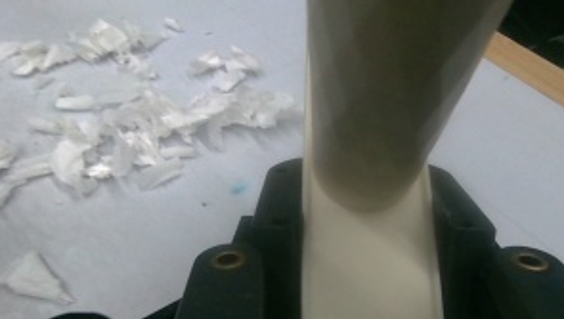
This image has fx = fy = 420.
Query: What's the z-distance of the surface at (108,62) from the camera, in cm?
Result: around 31.8 centimetres
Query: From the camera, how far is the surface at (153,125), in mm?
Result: around 279 millimetres
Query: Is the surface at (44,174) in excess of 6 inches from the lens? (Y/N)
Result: Y
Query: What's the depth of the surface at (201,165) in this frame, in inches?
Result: around 10.3 inches
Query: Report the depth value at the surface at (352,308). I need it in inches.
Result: around 3.0 inches
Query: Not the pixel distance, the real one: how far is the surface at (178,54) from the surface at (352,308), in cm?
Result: around 29.3 centimetres
